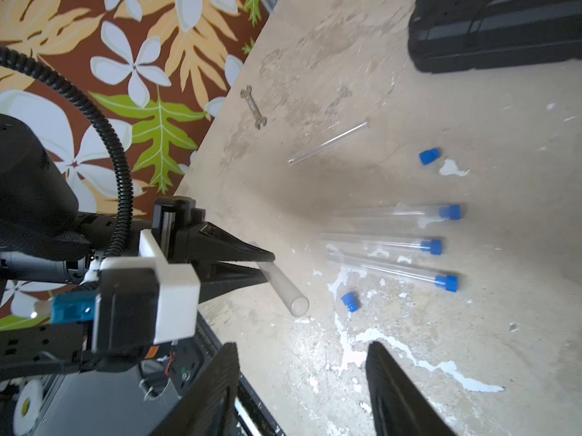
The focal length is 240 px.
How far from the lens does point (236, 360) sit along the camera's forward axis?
0.324 feet

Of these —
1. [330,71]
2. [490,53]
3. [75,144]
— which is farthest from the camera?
[75,144]

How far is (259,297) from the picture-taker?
1.323 ft

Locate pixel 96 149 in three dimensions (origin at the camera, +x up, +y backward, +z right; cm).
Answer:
(14.1, -55.8, -43.0)

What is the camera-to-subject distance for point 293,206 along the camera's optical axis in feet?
1.368

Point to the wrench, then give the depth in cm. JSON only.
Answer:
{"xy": [253, 106], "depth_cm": 56.0}

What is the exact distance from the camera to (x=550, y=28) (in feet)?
0.762

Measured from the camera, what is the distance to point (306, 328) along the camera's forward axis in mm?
342

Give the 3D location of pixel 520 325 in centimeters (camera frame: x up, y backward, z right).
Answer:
(-9.5, -22.3, 21.7)

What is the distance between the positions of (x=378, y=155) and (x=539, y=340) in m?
0.256

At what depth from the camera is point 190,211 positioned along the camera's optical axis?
229 millimetres

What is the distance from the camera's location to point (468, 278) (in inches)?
10.04

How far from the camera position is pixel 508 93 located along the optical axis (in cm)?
28.3

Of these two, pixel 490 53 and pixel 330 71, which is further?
pixel 330 71

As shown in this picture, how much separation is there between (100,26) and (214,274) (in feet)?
1.869

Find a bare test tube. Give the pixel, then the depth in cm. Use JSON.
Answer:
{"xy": [326, 144], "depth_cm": 41.5}

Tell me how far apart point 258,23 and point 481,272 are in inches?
30.65

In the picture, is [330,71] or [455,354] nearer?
[455,354]

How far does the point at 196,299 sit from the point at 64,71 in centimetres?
59.7
